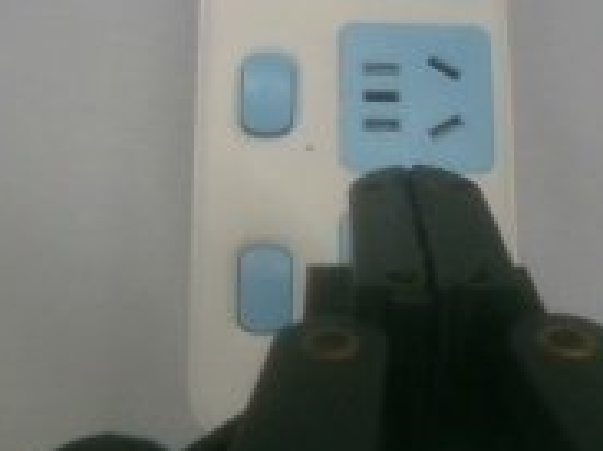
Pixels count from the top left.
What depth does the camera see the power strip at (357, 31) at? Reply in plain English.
In camera coordinates, the power strip at (357, 31) has a depth of 159 millimeters.

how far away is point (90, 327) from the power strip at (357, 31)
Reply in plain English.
The 3D distance between the power strip at (357, 31) and point (90, 327) comes to 96 millimeters.

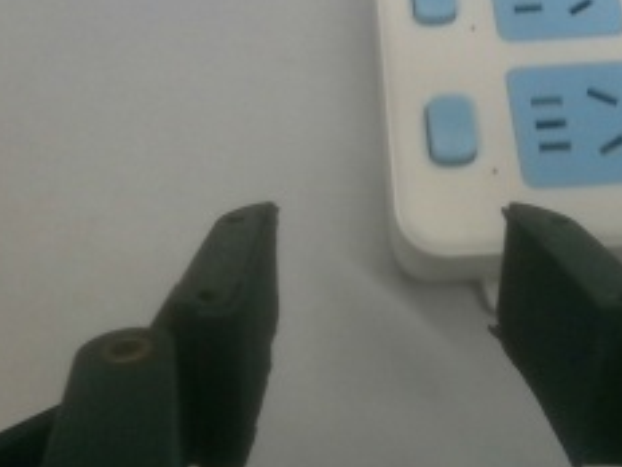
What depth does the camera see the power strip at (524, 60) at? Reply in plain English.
In camera coordinates, the power strip at (524, 60) has a depth of 149 millimeters.

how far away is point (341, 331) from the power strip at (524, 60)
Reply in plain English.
The 3D distance between the power strip at (524, 60) and point (341, 331) comes to 87 millimeters.

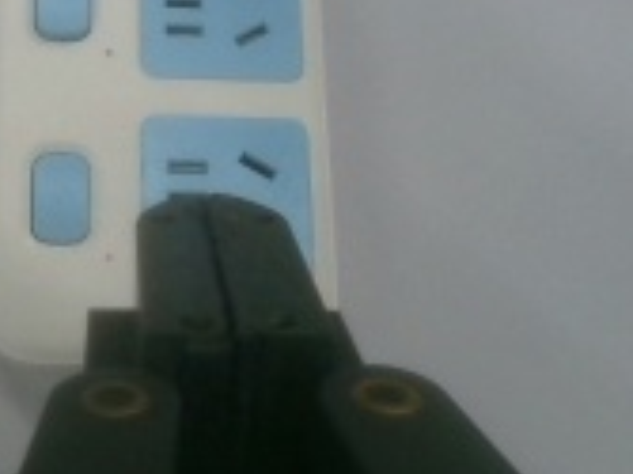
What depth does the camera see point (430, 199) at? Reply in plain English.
In camera coordinates, point (430, 199) has a depth of 212 millimeters.

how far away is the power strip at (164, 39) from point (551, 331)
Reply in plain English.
The 3D distance between point (551, 331) and the power strip at (164, 39) comes to 116 millimeters.

